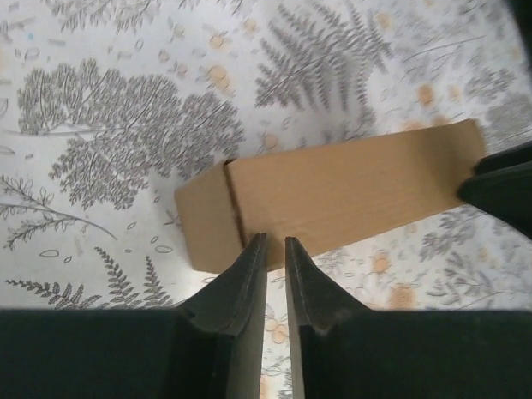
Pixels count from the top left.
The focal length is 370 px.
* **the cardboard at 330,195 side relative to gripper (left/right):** right
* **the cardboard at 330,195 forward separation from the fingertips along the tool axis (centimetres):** 2.9
